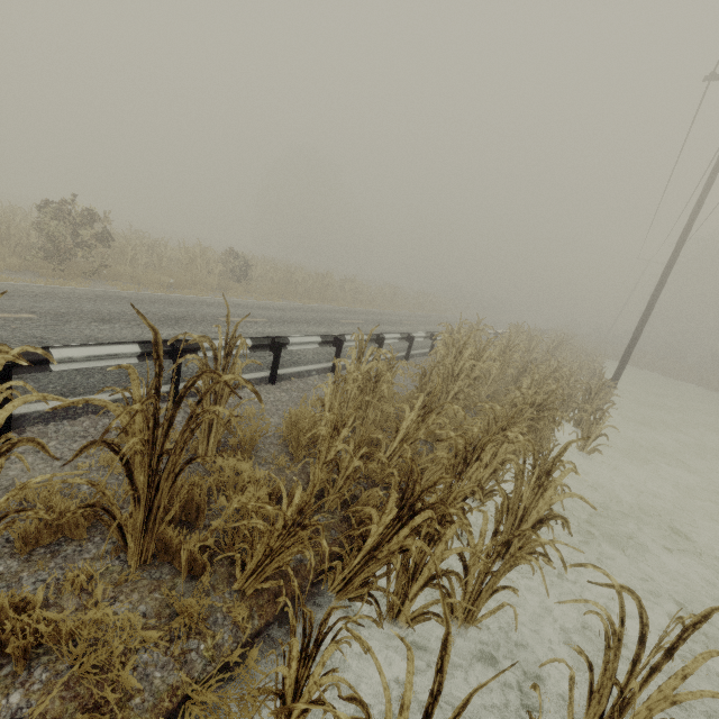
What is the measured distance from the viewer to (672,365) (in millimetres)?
32875

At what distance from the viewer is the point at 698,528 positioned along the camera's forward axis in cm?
712

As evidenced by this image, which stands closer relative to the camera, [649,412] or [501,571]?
[501,571]

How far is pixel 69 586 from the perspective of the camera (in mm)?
2561

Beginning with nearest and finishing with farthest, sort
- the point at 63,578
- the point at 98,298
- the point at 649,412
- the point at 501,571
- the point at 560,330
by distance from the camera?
the point at 63,578 < the point at 501,571 < the point at 98,298 < the point at 649,412 < the point at 560,330

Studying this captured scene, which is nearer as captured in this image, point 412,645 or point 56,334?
point 412,645

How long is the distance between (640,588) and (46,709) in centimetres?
647

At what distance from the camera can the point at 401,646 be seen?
130 inches

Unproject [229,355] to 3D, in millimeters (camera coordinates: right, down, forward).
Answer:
(-1469, -45, 4070)

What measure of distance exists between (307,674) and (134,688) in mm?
1087

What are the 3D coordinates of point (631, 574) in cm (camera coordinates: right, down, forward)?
(394, 311, 520)

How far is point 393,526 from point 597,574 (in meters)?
3.98

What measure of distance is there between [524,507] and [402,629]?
192 cm

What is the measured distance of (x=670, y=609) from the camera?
15.5 feet

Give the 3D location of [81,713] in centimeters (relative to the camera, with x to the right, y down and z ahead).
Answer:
(-159, 203, 205)

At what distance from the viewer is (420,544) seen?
2678mm

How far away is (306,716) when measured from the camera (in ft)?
7.76

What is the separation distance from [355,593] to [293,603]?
571mm

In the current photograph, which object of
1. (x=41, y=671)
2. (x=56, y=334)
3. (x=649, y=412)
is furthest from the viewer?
(x=649, y=412)

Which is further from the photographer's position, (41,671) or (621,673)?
(621,673)
